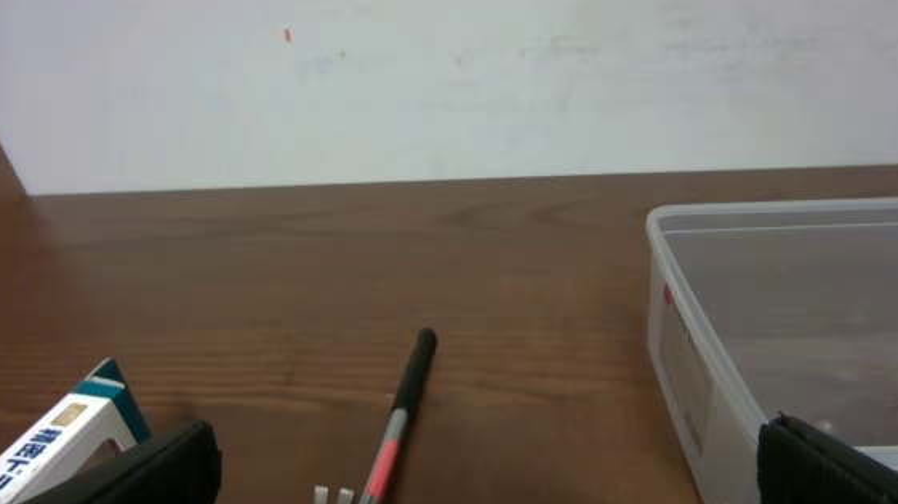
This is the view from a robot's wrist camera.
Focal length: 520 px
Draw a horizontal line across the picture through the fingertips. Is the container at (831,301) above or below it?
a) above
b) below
a
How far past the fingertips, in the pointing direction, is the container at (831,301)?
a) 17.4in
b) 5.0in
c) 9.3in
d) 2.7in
c
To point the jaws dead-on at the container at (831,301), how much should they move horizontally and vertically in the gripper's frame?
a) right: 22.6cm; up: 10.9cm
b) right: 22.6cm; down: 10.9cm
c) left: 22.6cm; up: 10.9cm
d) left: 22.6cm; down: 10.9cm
b
